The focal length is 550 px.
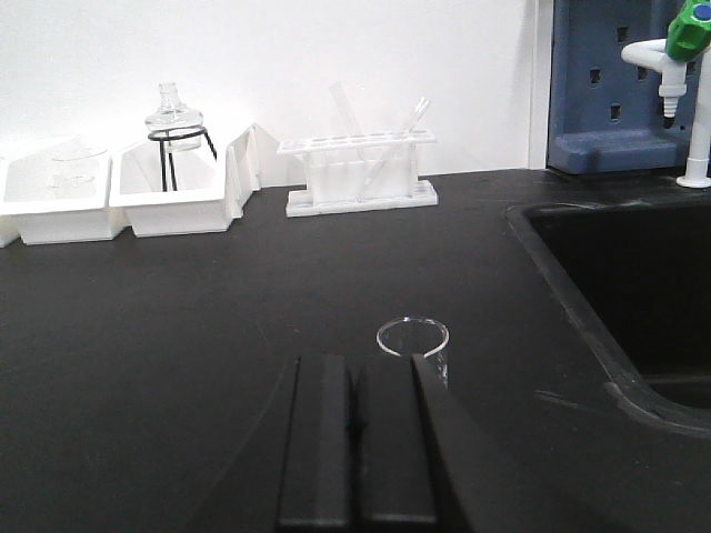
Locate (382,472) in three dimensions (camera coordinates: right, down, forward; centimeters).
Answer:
(0.4, 3.3, 8.1)

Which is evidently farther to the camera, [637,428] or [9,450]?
[9,450]

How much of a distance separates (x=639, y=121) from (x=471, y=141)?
0.25 m

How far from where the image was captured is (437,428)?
0.288ft

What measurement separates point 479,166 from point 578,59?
8.35 inches

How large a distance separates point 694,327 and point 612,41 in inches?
16.66

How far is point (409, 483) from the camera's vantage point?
0.08 meters

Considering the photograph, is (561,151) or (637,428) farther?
(561,151)

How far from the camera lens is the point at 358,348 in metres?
0.44

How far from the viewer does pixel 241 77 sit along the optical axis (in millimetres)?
868

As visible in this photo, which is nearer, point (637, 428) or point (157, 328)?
point (637, 428)

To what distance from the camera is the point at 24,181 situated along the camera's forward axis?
764mm

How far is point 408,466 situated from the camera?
0.08 meters

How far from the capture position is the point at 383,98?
34.47 inches

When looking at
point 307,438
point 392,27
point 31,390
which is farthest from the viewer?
point 392,27

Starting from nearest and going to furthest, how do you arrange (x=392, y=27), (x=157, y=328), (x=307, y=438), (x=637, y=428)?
(x=307, y=438)
(x=637, y=428)
(x=157, y=328)
(x=392, y=27)

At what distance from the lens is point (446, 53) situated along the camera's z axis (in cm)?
84.7

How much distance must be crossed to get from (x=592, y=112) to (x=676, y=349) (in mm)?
367

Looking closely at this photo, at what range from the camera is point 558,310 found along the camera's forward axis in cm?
46.0

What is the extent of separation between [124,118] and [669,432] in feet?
2.84

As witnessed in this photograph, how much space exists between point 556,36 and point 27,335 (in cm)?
77.7

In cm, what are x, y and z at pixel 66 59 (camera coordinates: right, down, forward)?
(-45.1, -29.6, 86.5)

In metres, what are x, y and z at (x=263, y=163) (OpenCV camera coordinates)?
(-0.153, -0.143, 0.924)
